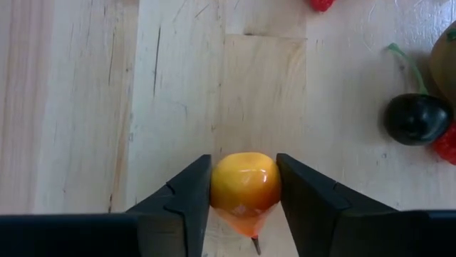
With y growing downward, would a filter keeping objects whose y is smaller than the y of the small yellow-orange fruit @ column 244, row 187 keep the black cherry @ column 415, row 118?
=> Yes
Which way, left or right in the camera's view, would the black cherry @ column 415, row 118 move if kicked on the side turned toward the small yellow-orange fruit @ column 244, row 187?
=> Right
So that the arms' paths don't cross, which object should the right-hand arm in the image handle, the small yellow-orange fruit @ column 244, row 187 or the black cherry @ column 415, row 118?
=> The black cherry
